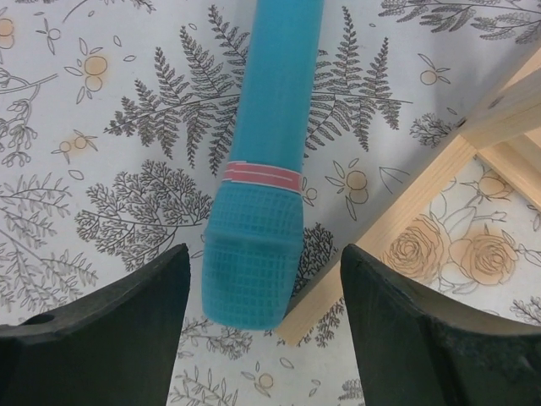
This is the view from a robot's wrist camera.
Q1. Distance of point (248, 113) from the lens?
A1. Roughly 16.4 cm.

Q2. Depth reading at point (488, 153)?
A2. Roughly 17.3 cm.

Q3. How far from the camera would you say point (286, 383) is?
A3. Roughly 18.7 cm.

